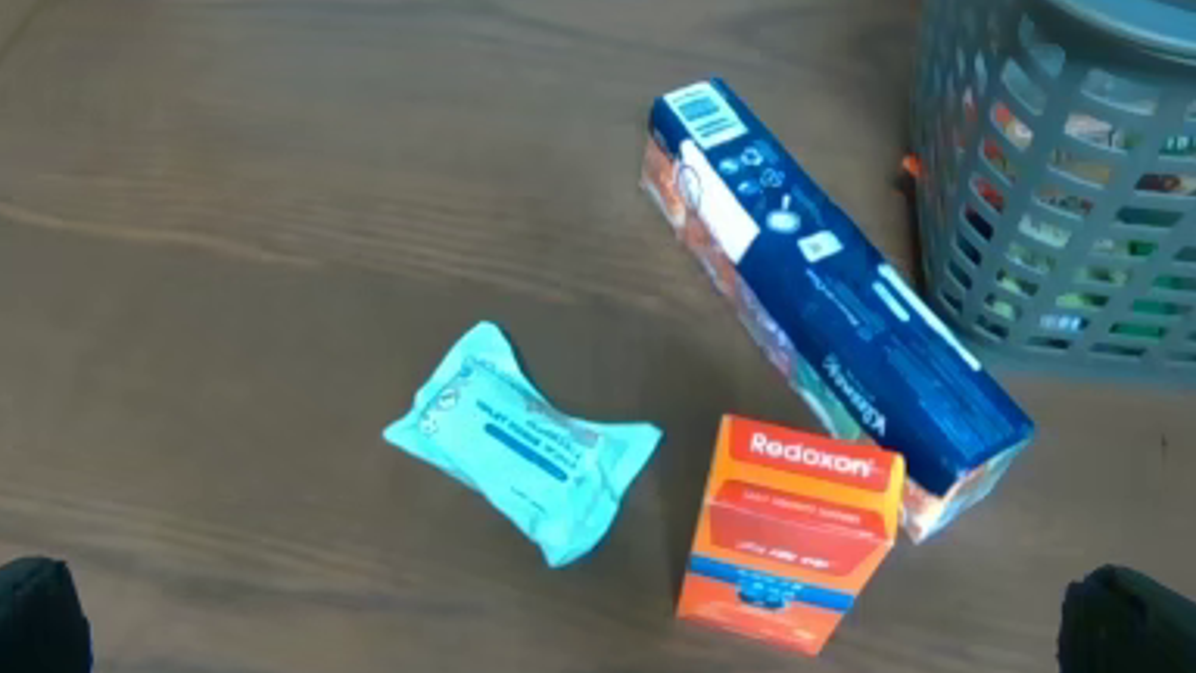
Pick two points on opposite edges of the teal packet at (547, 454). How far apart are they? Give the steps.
Real size ≈ 11.8 cm
Edge pixels: (437, 368), (614, 506)
Size in pixels = √((614 - 437)² + (506 - 368)²) = 224 px
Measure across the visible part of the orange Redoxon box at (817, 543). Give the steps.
Real size ≈ 6.7 cm
Edge pixels: (702, 516), (884, 559)
Size in pixels = √((884 - 702)² + (559 - 516)²) = 187 px
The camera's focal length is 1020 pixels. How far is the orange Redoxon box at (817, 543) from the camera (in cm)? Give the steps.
Distance from the camera = focal length · real size / size in pixels = 1020 · 6.7 / 187 = 36.5 cm
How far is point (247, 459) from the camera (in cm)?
53.4
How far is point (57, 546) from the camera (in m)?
0.507
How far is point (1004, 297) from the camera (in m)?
0.487
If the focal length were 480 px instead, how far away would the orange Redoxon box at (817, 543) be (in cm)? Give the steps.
Distance from the camera = focal length · real size / size in pixels = 480 · 6.7 / 187 = 17.2 cm
